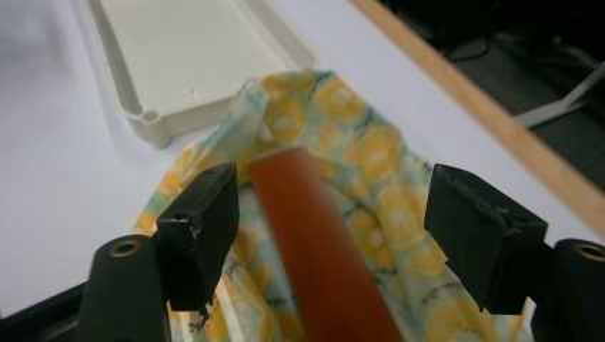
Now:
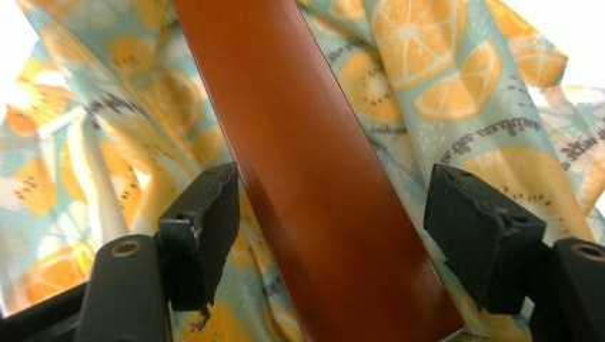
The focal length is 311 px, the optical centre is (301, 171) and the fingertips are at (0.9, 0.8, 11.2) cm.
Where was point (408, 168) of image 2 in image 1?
[401, 300]
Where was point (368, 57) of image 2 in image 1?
[370, 218]
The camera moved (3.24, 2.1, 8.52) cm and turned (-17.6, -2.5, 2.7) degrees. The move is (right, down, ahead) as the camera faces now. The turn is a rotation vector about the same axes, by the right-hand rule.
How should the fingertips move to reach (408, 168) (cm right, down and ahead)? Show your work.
In image 1: (401, 300)
Lens distortion: small
Without the rotation = (401, 300) rotated by (17.6, 2.5, -2.7) degrees = (412, 194)
Parallax in y = 194 − 168 = 26 px
Pixels from centre = 194 − 171 = 23 px
Depth = (focal length × move down − pixels from centre × move ahead) / parallax = (311 × 2.1 − 23 × 8.52) / 26 = (653.1 − 195.96) / 26 = 457.14 / 26 = 17.6 cm
Right of the camera = (x − centre x) × depth / focal length = (408 − 301) × 17.6 / 311 = 6.1 cm
Down from the camera = (y − centre y) × depth / focal length = (168 − 171) × 17.6 / 311 = -0.2 cm
From the fingertips = (right, down, depth) − fingertips = (6.1, -0.2, 17.6) − (0.9, 0.8, 11.2) = (5.2, -1.0, 6.4) cm
Would closing now pinch that exact spot? no
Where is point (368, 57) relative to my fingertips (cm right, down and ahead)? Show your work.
In image 1: (370, 218)
Lens distortion: small
Without the rotation = (370, 218) rotated by (17.6, 2.5, -2.7) degrees = (385, 118)
Parallax in y = 118 − 57 = 61 px
Pixels from centre = 118 − 171 = -53 px
Depth = (focal length × move down − pixels from centre × move ahead) / parallax = (311 × 2.1 − (-53) × 8.52) / 61 = (653.1 − (-451.56)) / 61 = 1104.66 / 61 = 18.1 cm
Right of the camera = (x − centre x) × depth / focal length = (368 − 301) × 18.1 / 311 = 3.9 cm
Down from the camera = (y − centre y) × depth / focal length = (57 − 171) × 18.1 / 311 = -6.6 cm
From the fingertips = (right, down, depth) − fingertips = (3.9, -6.6, 18.1) − (0.9, 0.8, 11.2) = (3.0, -7.4, 6.9) cm
Would closing now pinch that exact spot? no
